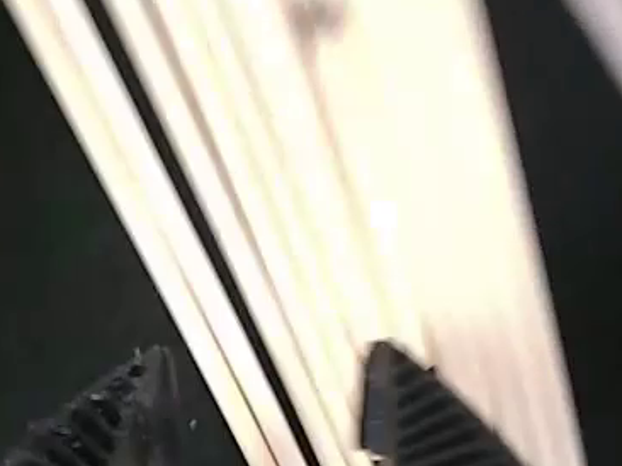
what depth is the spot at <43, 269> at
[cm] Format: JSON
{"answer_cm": 15.3}
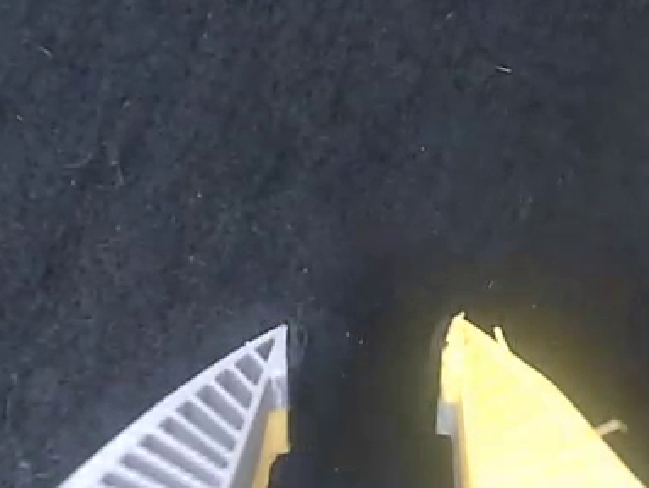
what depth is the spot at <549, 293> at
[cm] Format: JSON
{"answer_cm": 15.4}
